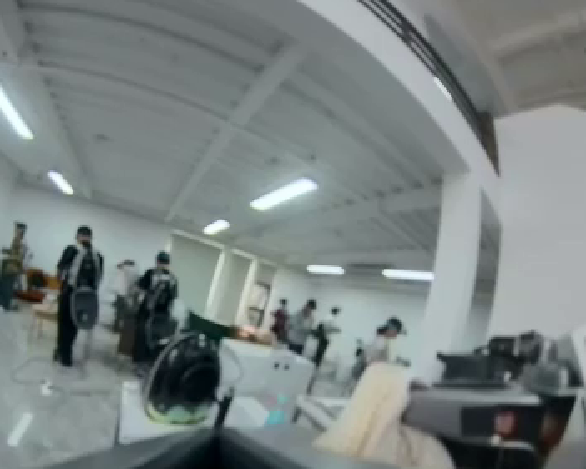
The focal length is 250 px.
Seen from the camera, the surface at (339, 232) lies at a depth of 4.73 meters.
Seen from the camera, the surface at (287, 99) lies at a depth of 2.05 meters.
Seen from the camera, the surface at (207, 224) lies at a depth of 5.08 meters.
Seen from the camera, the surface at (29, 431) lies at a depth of 0.67 meters.
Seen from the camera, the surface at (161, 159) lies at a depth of 3.19 meters.
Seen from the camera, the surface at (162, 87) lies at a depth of 1.94 meters.
